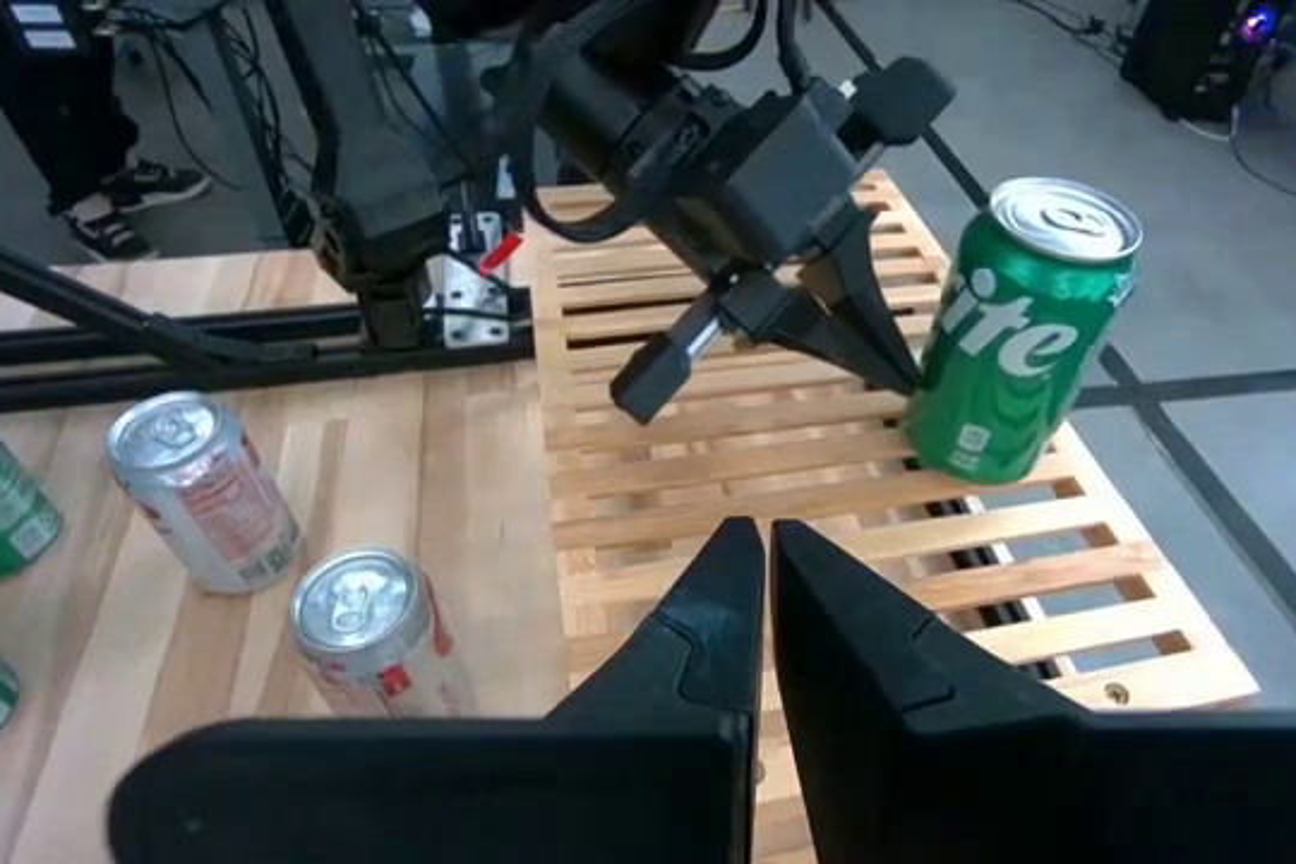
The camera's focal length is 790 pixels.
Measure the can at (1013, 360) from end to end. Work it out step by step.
Real size ≈ 12.9 cm
Opposite edges: (973, 481), (1073, 182)
Size in pixels = √((1073 - 973)² + (481 - 182)²) = 315 px
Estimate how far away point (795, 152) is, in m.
0.254
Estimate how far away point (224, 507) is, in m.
0.426
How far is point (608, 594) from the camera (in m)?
0.306
